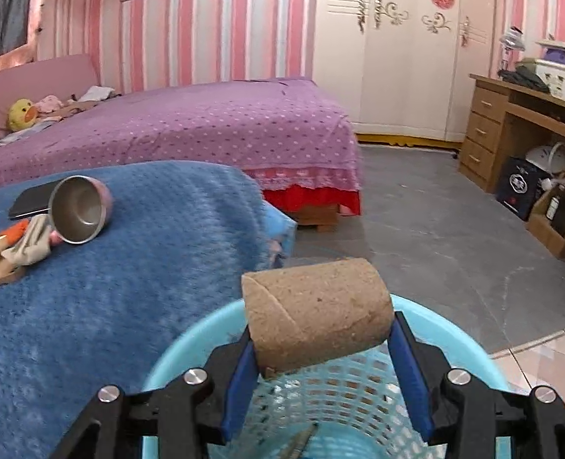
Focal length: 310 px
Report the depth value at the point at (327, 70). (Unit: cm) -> About 206.0 cm.
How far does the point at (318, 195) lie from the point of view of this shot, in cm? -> The depth is 108.3 cm.
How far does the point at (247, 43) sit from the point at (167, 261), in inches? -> Approximately 110.2 in.
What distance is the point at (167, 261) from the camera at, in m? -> The camera is 0.284 m from the point at (167, 261).
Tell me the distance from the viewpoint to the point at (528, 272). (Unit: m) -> Depth: 0.945 m.
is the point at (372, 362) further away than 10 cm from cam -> Yep.
